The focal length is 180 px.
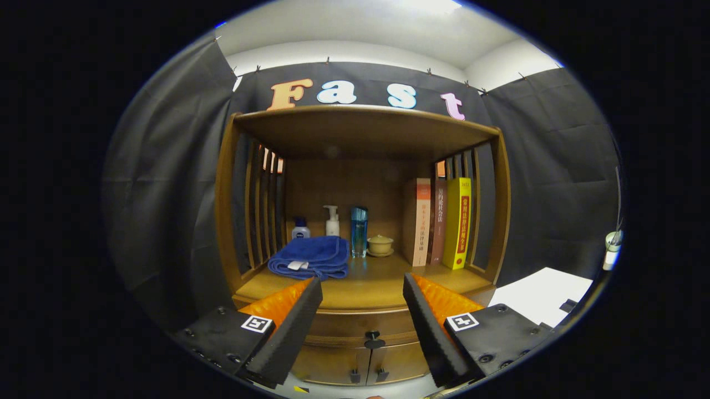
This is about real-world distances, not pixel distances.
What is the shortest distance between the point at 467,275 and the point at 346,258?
0.313 meters

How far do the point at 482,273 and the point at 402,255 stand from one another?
0.281m

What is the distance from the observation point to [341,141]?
0.435 metres

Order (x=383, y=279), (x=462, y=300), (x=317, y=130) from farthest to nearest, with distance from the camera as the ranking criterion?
(x=383, y=279) → (x=317, y=130) → (x=462, y=300)

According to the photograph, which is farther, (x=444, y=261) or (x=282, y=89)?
(x=282, y=89)

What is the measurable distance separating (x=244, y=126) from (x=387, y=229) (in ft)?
1.863

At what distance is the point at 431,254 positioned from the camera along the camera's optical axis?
477 mm

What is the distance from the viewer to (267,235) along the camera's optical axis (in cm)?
45.5

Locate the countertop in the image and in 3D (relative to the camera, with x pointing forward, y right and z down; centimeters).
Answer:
(377, 285), at (36.2, 3.8, 19.7)

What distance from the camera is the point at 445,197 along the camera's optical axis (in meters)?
0.473

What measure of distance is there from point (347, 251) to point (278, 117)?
0.387 meters

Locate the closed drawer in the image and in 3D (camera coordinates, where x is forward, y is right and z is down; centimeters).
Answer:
(370, 326), at (26.9, 2.0, 25.6)

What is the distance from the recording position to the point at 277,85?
82.6cm

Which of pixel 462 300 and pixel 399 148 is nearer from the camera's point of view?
pixel 462 300

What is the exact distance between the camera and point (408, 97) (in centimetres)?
89.3

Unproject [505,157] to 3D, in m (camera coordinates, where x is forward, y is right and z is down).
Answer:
(0.276, 0.306, -0.121)

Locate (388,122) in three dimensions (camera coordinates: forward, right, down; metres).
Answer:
(0.317, 0.056, -0.189)

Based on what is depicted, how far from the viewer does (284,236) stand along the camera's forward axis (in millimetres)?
590

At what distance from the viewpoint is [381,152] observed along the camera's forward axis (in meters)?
0.542
